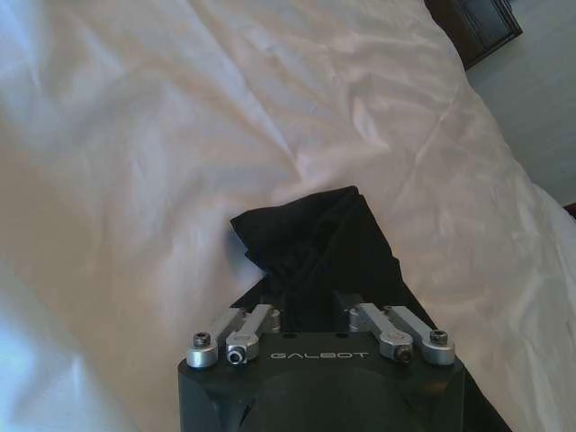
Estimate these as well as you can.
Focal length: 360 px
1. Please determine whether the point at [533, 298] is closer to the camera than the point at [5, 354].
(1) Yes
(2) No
2
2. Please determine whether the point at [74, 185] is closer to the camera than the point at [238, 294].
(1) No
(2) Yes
2
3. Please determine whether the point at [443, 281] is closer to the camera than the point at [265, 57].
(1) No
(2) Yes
1
